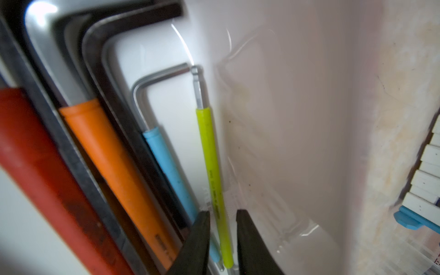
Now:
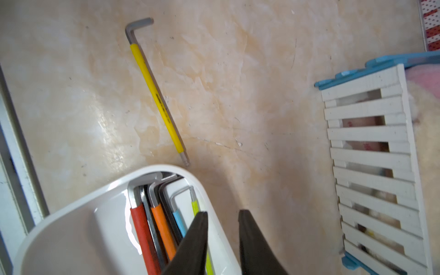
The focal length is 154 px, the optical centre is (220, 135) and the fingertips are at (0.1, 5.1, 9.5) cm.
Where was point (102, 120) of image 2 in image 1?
out of view
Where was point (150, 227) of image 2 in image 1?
[72, 166]
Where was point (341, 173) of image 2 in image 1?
out of view
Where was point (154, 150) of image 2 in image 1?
out of view
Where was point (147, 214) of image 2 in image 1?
[55, 130]
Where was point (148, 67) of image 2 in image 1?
out of view
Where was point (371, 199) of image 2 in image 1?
out of view
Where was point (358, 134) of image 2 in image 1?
out of view
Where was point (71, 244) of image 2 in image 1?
out of view
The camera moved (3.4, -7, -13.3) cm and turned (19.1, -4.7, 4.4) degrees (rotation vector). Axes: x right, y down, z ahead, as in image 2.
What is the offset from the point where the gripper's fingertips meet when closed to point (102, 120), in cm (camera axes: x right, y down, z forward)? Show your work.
In image 1: out of view, so can't triangulate
Estimated depth ≈ 19.1 cm
Right of the camera = (x − centre x) × depth / focal length = (102 − 220) × 19.1 / 154 = -14.6 cm
Down from the camera = (y − centre y) × depth / focal length = (120 − 135) × 19.1 / 154 = -1.9 cm
From the fingertips = (right, down, depth) − fingertips = (-14.6, -1.9, 19.1) − (0.1, 5.1, 9.5) = (-14.7, -7.0, 9.6) cm
Would closing now pinch that exact spot? no
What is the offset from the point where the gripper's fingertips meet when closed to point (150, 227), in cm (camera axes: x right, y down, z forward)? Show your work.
In image 1: (72, 166)
Lens distortion: small
With the camera's turn undone = (72, 166) rotated by (-19.1, 4.7, -4.4) degrees = (81, 233)
Parallax in x = 81 − 150 = -69 px
Pixels from centre = 81 − 220 = -139 px
Depth = (focal length × move right − pixels from centre × move ahead) / parallax = (154 × 3.4 − (-139) × (-13.3)) / (-69) = (523.6 − 1848.7) / (-69) = -1325.1 / (-69) = 19.2 cm
Right of the camera ≈ -8.8 cm
Down from the camera ≈ 10.7 cm
From the fingertips = (right, down, depth) − fingertips = (-8.8, 10.7, 19.2) − (0.1, 5.1, 9.5) = (-8.9, 5.6, 9.7) cm
Would closing now pinch that exact spot? no
